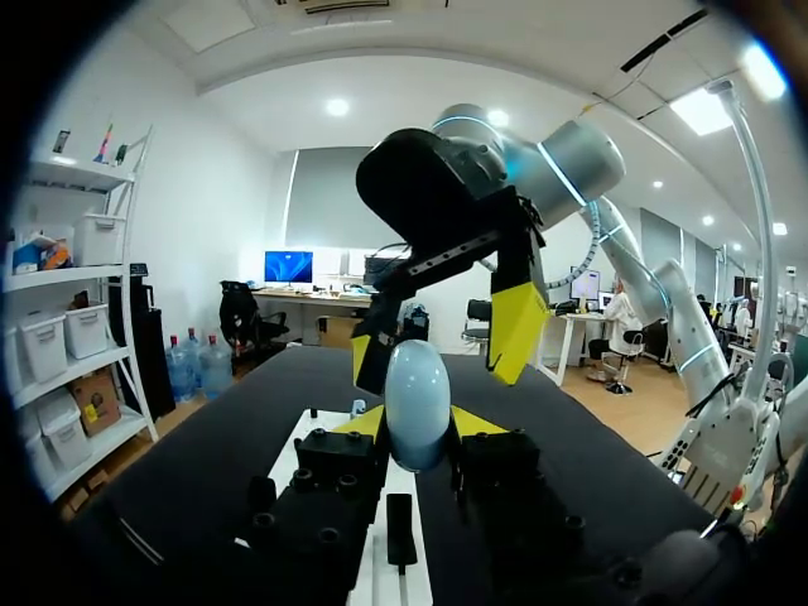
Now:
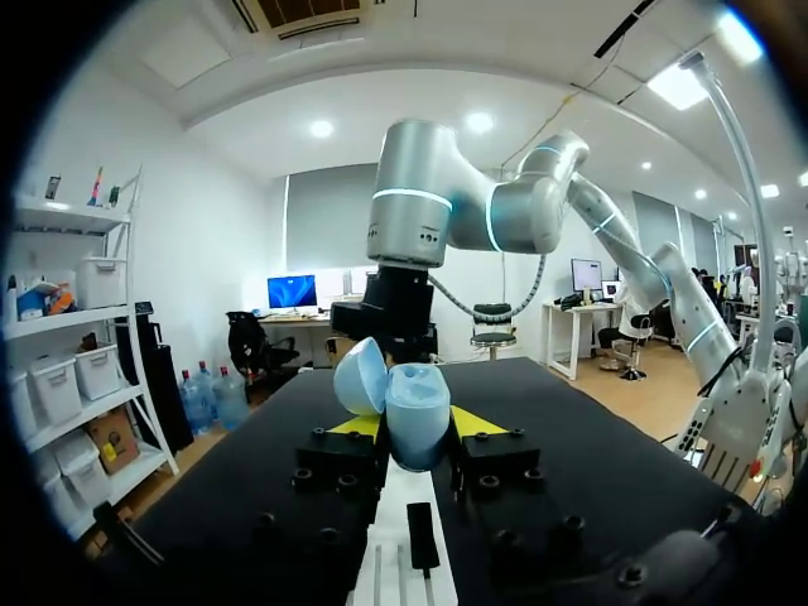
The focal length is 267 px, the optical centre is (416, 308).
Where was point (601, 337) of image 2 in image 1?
[591, 348]
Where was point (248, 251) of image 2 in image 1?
[249, 222]
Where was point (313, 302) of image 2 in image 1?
[309, 279]
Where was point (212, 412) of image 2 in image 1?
[197, 380]
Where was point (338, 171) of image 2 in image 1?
[349, 151]
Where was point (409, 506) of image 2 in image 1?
[389, 497]
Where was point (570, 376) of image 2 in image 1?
[556, 382]
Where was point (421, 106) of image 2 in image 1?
[439, 96]
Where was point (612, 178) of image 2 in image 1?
[622, 192]
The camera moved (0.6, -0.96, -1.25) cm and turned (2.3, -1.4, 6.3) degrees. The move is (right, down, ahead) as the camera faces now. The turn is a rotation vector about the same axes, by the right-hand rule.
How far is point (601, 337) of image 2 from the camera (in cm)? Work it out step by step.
Match in image 1: (591, 348)
Lens distortion: too large to triangulate
Estimated depth ≈ 223.7 cm
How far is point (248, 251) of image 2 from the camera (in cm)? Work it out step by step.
Match in image 1: (249, 222)
Lens distortion: too large to triangulate
Estimated depth ≈ 252.0 cm
